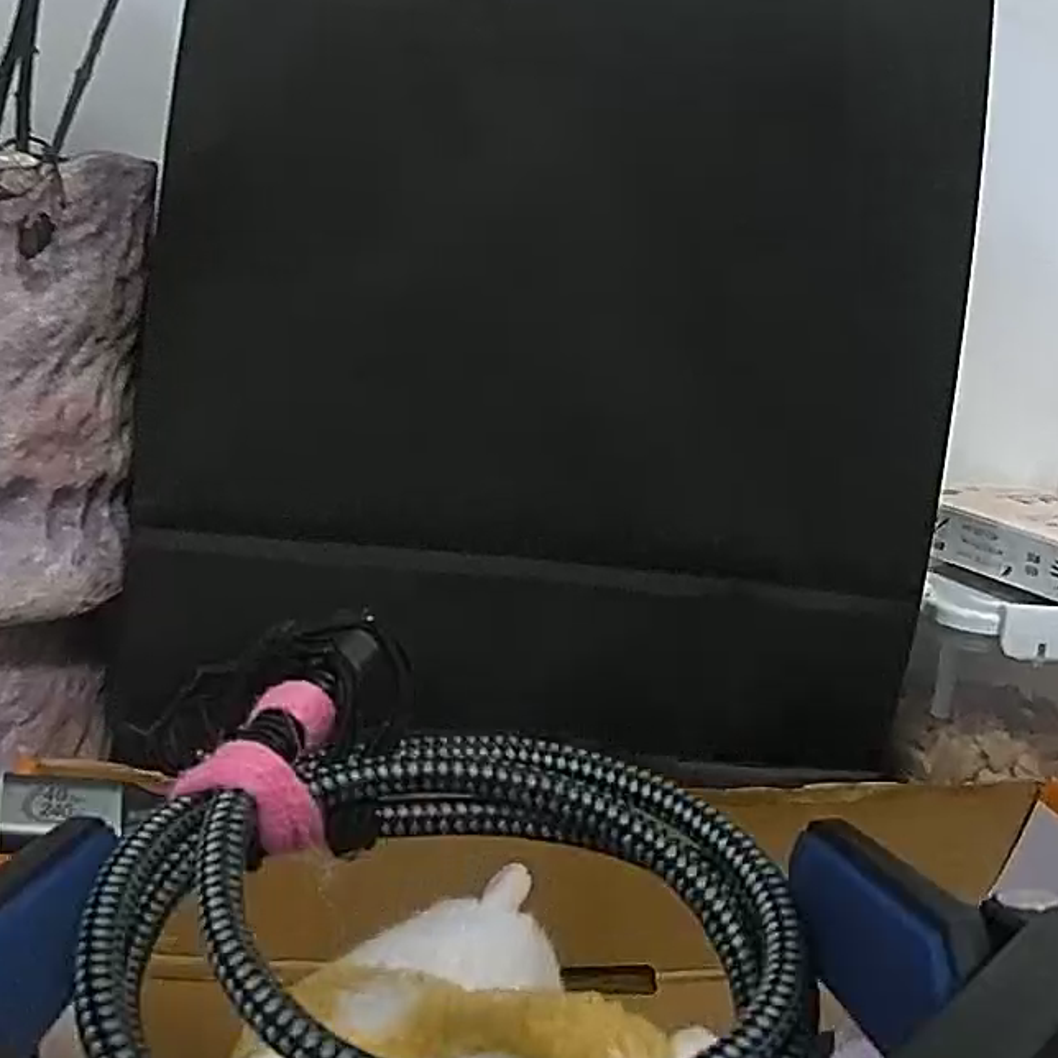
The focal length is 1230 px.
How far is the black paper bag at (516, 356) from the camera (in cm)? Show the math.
Physical span ≈ 25.3 cm
Edges: (145, 317), (952, 402)
Span in the image = √((952 - 145)² + (402 - 317)²) = 811 px
Depth = focal length · physical span / span in the image = 1230 · 25.3 / 811 = 38.4 cm
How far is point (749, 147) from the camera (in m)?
0.353
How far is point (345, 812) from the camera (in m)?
0.167
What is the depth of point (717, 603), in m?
0.385
